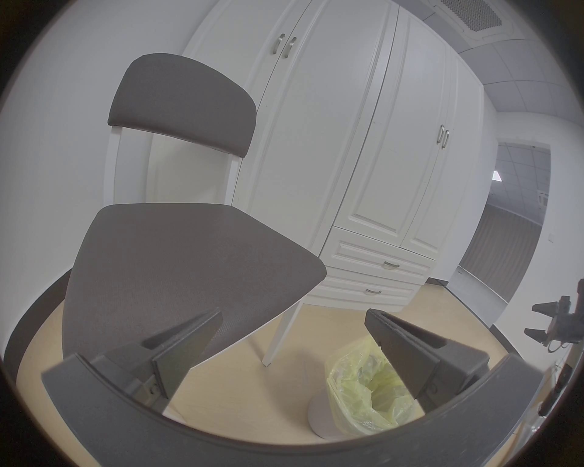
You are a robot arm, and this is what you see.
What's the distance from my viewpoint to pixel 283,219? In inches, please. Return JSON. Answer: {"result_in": 23.8}
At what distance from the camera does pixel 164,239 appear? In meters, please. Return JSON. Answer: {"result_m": 0.194}
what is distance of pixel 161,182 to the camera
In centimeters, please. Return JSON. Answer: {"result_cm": 49.8}
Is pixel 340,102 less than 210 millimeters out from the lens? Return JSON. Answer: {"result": false}
